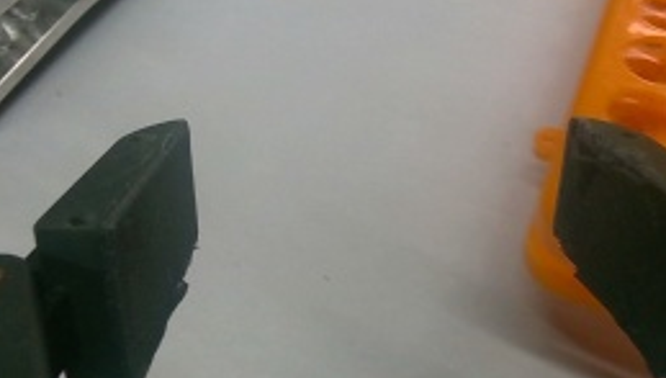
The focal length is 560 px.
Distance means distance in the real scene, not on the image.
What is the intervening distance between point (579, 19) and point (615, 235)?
0.184 metres

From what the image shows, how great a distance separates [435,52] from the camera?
0.237 meters

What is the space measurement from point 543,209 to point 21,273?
139 millimetres

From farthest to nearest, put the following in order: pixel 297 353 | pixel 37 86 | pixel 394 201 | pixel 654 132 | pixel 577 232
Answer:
pixel 37 86, pixel 394 201, pixel 297 353, pixel 654 132, pixel 577 232

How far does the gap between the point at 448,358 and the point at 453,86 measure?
0.109 meters

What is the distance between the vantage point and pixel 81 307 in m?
0.072

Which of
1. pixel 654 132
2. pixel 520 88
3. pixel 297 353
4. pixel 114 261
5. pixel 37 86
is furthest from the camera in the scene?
pixel 37 86

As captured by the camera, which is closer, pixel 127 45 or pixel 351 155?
pixel 351 155

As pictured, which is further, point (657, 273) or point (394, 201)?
point (394, 201)

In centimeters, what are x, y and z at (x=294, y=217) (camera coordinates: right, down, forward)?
(-1.4, 1.0, 20.1)

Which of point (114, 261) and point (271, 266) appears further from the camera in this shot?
point (271, 266)

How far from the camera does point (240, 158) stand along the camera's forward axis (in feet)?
0.718

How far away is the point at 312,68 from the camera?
241 millimetres

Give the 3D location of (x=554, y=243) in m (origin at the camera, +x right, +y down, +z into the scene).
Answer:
(0.063, 0.015, 0.159)

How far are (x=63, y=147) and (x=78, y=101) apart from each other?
2.6cm

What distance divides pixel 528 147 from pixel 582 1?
0.287 feet

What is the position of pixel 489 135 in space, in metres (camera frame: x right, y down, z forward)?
(0.059, -0.020, 0.209)

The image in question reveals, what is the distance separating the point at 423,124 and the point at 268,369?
0.106 m

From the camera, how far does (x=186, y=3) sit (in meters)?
0.277

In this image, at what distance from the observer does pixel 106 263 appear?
0.230 feet

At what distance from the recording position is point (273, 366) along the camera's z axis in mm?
173

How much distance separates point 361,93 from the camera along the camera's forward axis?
22.9 centimetres

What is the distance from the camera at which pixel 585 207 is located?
0.091 metres
